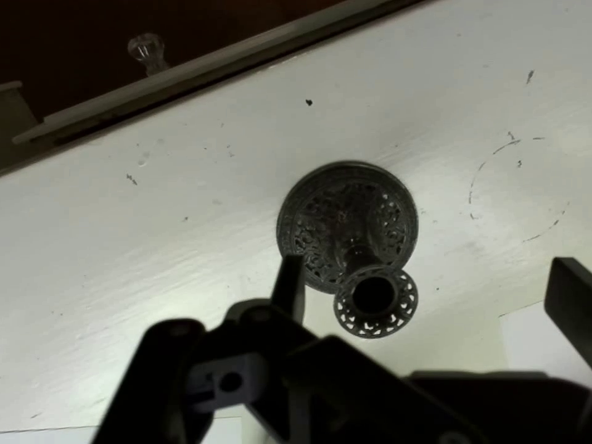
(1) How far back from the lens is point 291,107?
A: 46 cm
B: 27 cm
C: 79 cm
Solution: B
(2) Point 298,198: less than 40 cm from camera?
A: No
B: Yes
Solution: B
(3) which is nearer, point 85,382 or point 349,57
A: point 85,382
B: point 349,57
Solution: B
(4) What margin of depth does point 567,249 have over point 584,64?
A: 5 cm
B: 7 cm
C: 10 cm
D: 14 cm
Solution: A
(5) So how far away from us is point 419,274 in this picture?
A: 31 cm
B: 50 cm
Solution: A
